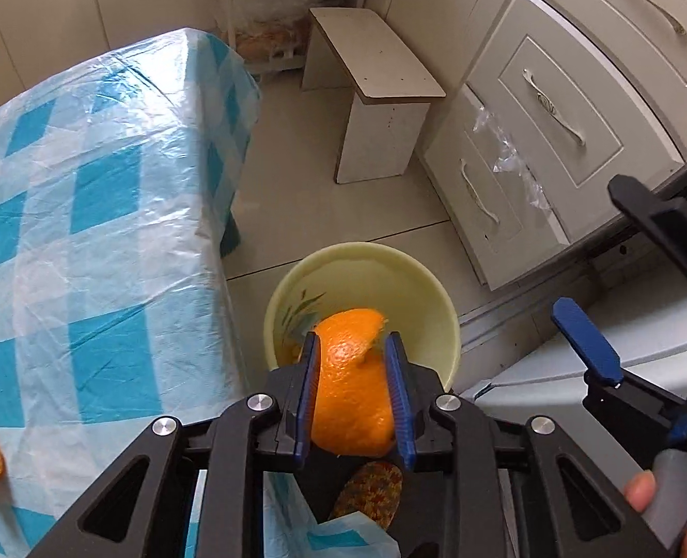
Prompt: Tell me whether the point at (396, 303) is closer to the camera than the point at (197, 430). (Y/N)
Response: N

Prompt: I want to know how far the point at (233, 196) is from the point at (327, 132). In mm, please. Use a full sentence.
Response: The distance from the point at (233, 196) to the point at (327, 132) is 402mm.

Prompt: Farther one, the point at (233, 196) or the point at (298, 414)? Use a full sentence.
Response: Looking at the point at (233, 196) and the point at (298, 414), the one further back is the point at (233, 196).

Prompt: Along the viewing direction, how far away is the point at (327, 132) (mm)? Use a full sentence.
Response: Relative to the camera, the point at (327, 132) sits at a depth of 724mm.

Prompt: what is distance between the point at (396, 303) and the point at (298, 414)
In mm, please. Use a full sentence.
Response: The Euclidean distance from the point at (396, 303) to the point at (298, 414) measures 364mm.

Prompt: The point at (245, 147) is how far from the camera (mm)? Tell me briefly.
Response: The point at (245, 147) appears at a camera distance of 454mm.

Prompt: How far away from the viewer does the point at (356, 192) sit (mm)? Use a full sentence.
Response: The point at (356, 192) has a depth from the camera of 681mm.

